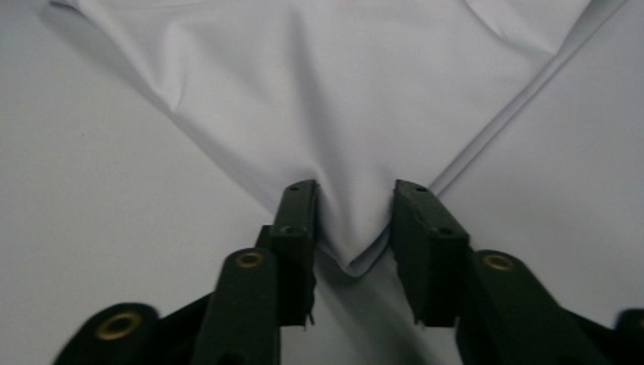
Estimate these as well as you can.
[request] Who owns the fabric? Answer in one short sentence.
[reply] I can't tell who owns it from the photo.
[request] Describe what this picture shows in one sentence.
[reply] A black gripper is at the corner of a piece of pale, smooth fabric lying on a plain light surface.
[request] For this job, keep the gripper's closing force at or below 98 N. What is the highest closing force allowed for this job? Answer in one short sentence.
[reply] The highest closing force allowed is 98 N.
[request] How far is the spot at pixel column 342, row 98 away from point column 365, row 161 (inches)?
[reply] ~1.1 inches.
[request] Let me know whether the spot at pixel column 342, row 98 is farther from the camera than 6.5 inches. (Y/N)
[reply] N.
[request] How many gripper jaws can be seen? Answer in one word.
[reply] Two
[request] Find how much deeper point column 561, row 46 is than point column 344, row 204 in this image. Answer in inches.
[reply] ~2.0 inches.
